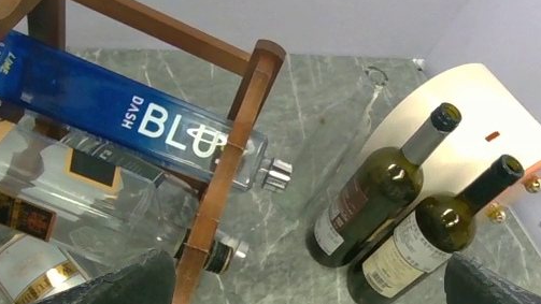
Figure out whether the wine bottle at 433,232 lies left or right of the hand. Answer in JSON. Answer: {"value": "right"}
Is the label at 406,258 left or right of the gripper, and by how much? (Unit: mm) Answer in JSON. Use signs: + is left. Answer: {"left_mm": -96}
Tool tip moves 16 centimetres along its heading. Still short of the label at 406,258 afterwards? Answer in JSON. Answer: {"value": true}
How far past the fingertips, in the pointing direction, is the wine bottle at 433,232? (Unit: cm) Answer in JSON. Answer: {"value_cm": 21.6}
